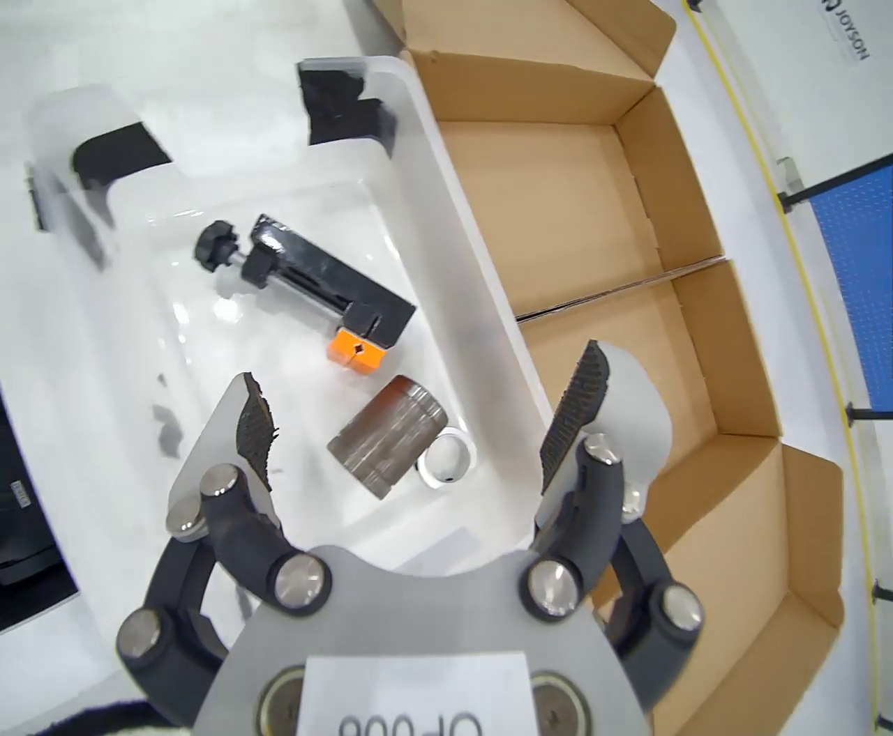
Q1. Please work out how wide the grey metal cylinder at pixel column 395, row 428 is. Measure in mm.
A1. That'd be about 48 mm.

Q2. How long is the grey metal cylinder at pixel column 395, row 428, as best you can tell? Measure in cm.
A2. I make the grey metal cylinder at pixel column 395, row 428 about 6.9 cm.

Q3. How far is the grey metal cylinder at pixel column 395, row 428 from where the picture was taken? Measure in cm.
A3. I'd say 21.4 cm.

